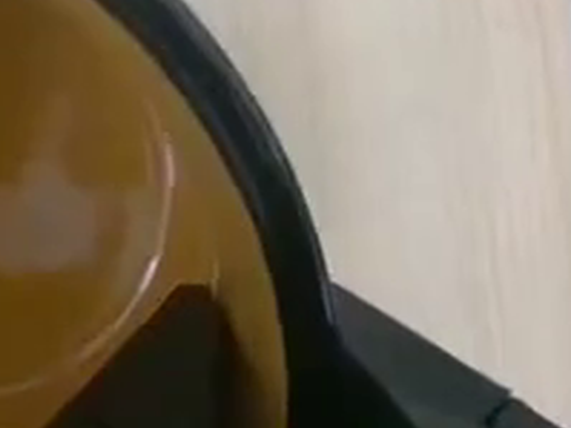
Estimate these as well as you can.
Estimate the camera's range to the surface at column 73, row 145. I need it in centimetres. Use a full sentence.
The depth of the surface at column 73, row 145 is 15.0 centimetres.
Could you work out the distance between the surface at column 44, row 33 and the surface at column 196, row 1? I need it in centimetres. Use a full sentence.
The surface at column 44, row 33 and the surface at column 196, row 1 sit about 5.2 centimetres from each other.
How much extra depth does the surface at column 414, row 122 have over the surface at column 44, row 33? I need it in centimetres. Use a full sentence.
Compared with the surface at column 44, row 33, the surface at column 414, row 122 is farther from the lens by 6.9 centimetres.
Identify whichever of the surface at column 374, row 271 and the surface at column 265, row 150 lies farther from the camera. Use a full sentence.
Of the surface at column 374, row 271 and the surface at column 265, row 150, the one farther from the camera is the surface at column 374, row 271.
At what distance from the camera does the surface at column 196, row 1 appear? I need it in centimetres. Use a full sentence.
The surface at column 196, row 1 sits 19.3 centimetres from the camera.
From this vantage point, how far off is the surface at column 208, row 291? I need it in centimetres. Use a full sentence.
In camera coordinates, the surface at column 208, row 291 has a depth of 10.3 centimetres.
